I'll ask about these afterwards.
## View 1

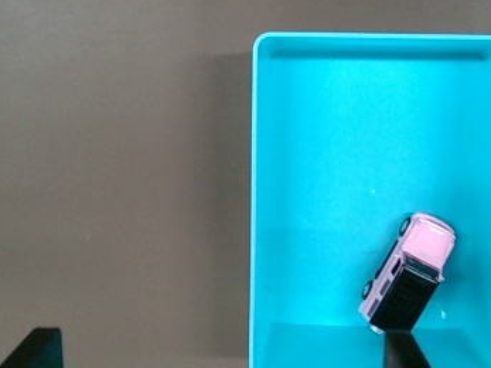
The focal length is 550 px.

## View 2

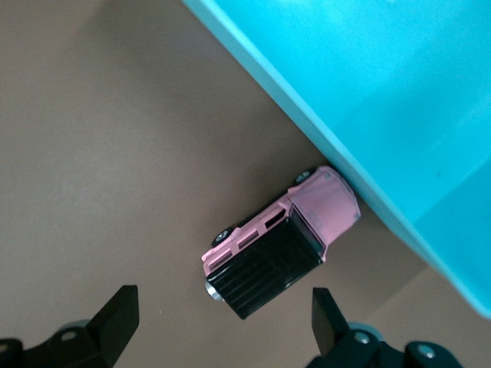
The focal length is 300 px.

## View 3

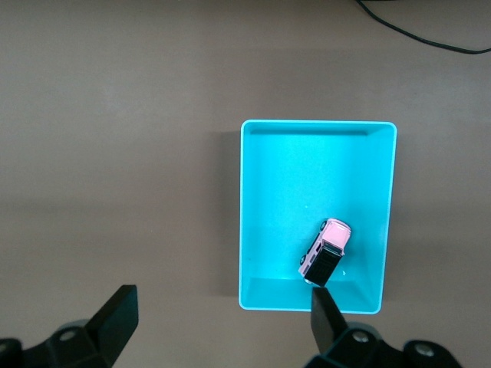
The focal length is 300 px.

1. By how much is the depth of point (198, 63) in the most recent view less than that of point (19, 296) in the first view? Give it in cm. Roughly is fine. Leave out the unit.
9
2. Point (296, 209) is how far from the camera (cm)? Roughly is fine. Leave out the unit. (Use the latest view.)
58
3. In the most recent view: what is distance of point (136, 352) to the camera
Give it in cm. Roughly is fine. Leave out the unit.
64
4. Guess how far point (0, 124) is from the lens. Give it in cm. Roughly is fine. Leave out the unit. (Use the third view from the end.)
60
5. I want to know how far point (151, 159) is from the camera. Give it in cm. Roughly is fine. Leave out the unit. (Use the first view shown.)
59
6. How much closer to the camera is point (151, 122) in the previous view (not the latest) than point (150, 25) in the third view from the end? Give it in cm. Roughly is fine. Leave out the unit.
34
